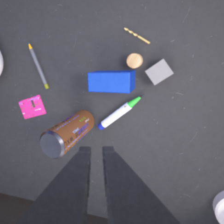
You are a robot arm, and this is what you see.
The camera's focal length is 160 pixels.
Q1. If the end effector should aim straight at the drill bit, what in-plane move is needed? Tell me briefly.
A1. Adjust 7.9 cm to the right and 12.1 cm up.

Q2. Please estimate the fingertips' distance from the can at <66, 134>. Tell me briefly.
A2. Close to 18.5 cm.

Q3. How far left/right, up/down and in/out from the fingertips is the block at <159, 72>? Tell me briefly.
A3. That's 11.1 cm to the right, 5.4 cm up and 18.9 cm forward.

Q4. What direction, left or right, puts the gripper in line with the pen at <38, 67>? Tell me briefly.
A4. The answer is left.

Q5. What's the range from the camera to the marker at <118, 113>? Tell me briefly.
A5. 34.3 cm, roughly.

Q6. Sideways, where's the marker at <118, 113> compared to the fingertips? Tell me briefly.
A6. 4.7 cm to the right to line up with the marker at <118, 113>.

